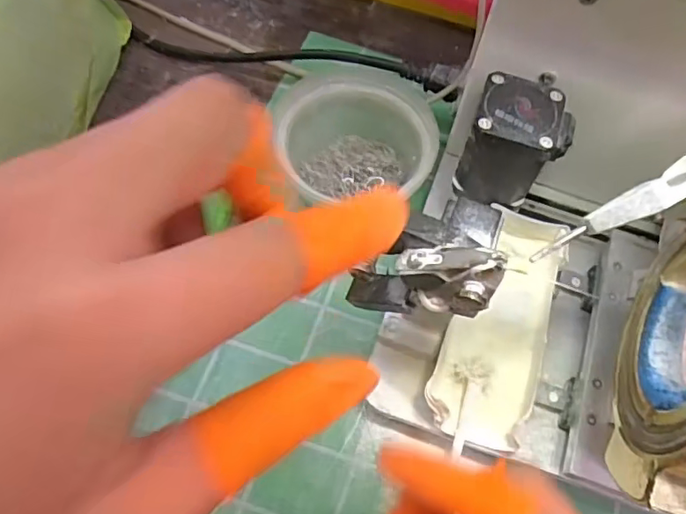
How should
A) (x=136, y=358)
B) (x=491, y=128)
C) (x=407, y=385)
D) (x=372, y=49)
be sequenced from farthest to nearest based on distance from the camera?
(x=372, y=49)
(x=407, y=385)
(x=491, y=128)
(x=136, y=358)

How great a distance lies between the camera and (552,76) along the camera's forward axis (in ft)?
0.933

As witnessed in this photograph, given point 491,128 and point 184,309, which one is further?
point 491,128

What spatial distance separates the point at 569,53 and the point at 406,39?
0.631 feet

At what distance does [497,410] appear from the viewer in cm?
29.3

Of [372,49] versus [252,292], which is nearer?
[252,292]

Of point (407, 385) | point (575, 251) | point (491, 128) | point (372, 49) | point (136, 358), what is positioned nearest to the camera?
point (136, 358)

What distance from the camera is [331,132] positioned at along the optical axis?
0.383 metres

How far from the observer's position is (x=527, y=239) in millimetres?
323

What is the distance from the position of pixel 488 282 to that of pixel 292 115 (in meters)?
0.199

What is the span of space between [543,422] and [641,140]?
0.164 metres

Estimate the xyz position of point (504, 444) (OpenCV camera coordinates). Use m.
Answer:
(0.083, 0.097, 0.283)

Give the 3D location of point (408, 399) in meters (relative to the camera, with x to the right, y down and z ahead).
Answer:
(0.035, 0.076, 0.296)

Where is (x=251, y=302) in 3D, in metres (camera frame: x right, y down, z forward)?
(-0.020, 0.010, 0.125)

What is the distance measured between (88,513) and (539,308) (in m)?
0.262

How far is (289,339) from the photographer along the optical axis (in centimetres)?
32.9

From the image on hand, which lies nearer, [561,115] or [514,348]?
[561,115]

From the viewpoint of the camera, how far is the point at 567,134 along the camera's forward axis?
0.268 m

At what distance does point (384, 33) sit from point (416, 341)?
265 millimetres

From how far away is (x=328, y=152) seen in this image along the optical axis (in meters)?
0.374

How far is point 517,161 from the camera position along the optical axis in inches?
10.92

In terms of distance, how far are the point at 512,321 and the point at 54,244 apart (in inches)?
10.33

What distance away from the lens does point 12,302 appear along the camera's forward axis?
101 mm
